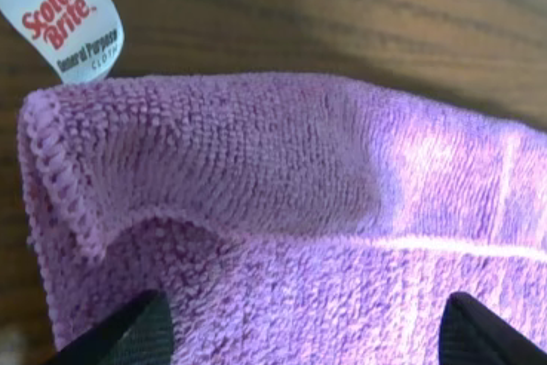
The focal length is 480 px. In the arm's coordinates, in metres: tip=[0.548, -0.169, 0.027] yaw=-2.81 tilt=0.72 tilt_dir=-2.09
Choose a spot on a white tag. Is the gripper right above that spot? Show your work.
White tag: at (52, 0)
Where the gripper would land: (232, 280)
Error right in the picture ≈ -0.041 m
Error up in the picture ≈ 0.063 m
Picture right, in the arm's axes = (cos(yaw), sin(yaw)) = (cos(-2.81), sin(-2.81)) = (-0.946, -0.326)
Picture up, in the arm's axes = (-sin(yaw), cos(yaw)) = (0.326, -0.946)
Move = error right · picture right + error up · picture up = -0.041 · (-0.946, -0.326) + 0.063 · (0.326, -0.946) = (0.059, -0.046) m
Target = tip + move = (0.548, -0.169) + (0.059, -0.046) = (0.607, -0.215) m
Distance to move = √(0.059² + (-0.046)²) = 0.075 m
Lined up (within 0.02 m)? 0.075 ≥ 0.02, so no
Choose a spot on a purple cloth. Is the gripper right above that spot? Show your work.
Purple cloth: at (313, 201)
Where the gripper would land: (232, 280)
Error right in the picture ≈ 0.010 m
Error up in the picture ≈ 0.021 m
Picture right, in the arm's axes = (cos(yaw), sin(yaw)) = (cos(-2.81), sin(-2.81)) = (-0.946, -0.326)
Picture up, in the arm's axes = (-sin(yaw), cos(yaw)) = (0.326, -0.946)
Move = error right · picture right + error up · picture up = 0.010 · (-0.946, -0.326) + 0.021 · (0.326, -0.946) = (-0.003, -0.023) m
Target = tip + move = (0.548, -0.169) + (-0.003, -0.023) = (0.545, -0.192) m
Distance to move = √((-0.003)² + (-0.023)²) = 0.023 m
Lined up (within 0.02 m)? 0.023 ≥ 0.02, so no
